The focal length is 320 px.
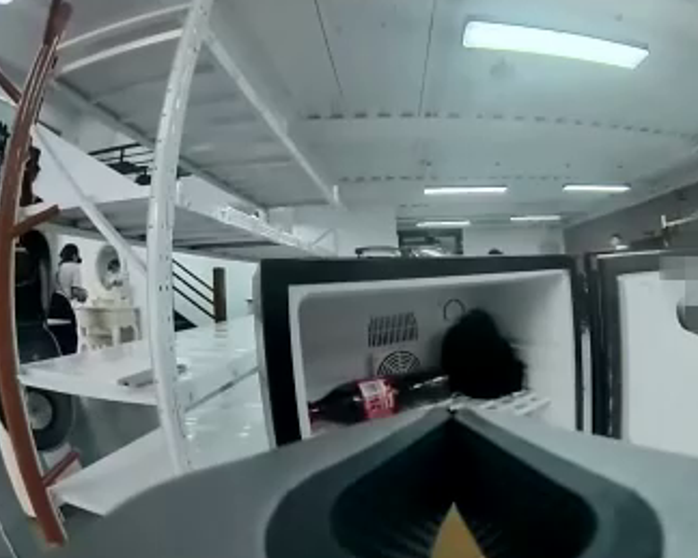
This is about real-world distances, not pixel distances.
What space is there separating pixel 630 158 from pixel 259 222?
187.62 inches

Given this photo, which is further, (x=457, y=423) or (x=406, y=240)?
(x=406, y=240)

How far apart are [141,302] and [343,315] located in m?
4.11

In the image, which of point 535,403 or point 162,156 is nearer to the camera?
point 535,403

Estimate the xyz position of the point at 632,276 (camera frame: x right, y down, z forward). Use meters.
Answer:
(0.384, 0.005, 0.337)

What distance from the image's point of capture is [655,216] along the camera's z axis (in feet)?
11.32

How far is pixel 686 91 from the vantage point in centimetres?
164.5

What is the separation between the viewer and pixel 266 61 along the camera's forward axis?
220.5 centimetres

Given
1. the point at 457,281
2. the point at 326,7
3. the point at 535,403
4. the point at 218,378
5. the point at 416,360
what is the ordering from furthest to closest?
the point at 326,7 → the point at 218,378 → the point at 416,360 → the point at 535,403 → the point at 457,281

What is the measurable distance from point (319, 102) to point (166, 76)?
220.5 centimetres

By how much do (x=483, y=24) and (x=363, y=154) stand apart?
8.821 ft

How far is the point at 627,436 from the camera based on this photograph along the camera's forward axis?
0.33 meters

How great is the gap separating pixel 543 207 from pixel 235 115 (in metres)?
4.85

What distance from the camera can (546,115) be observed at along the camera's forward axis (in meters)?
2.62

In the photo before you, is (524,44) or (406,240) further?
(406,240)

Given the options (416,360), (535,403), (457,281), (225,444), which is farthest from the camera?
(225,444)

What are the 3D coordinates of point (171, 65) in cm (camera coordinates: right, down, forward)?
(-55.2, -59.2, 82.8)

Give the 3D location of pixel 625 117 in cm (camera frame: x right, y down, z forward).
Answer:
(282.7, -171.6, 233.9)

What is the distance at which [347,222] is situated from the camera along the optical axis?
16.990 ft

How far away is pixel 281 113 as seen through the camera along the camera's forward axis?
266.0cm

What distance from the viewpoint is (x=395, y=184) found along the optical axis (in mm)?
4714

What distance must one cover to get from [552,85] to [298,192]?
91.19 inches

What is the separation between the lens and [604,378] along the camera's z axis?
346mm
